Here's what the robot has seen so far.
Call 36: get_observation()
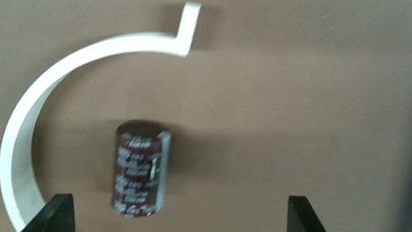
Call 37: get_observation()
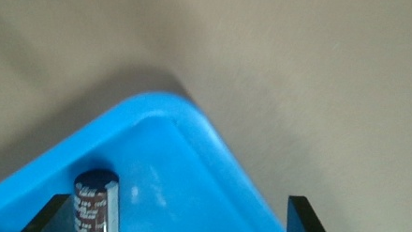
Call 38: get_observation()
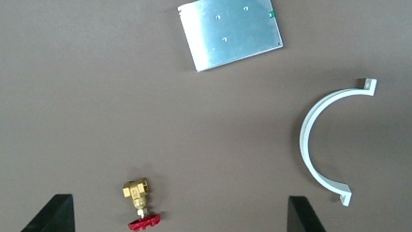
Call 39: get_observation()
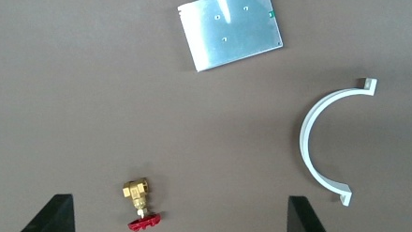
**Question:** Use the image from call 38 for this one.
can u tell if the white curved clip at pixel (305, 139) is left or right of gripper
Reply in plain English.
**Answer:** I'd say right.

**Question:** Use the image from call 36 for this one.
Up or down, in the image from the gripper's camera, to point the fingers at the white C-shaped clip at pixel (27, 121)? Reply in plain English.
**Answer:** The answer is up.

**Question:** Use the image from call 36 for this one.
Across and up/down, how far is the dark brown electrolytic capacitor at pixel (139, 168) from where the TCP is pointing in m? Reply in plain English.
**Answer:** Shift it 0.023 meters left and 0.012 meters up.

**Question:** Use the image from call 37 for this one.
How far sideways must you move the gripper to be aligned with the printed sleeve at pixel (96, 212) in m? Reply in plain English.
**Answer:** Something like 0.056 meters left.

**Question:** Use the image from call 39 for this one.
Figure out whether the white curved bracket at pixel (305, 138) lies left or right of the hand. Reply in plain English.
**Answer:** The white curved bracket at pixel (305, 138)? right.

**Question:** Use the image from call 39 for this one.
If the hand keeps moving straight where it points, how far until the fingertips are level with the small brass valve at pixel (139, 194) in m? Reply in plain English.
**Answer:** Roughly 0.395 meters.

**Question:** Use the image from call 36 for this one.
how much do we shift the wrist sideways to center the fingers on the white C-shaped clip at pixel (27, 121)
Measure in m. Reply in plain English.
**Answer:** That's 0.084 meters left.

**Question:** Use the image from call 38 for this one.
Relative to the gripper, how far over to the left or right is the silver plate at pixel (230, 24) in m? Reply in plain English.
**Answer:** Roughly 0.049 meters right.

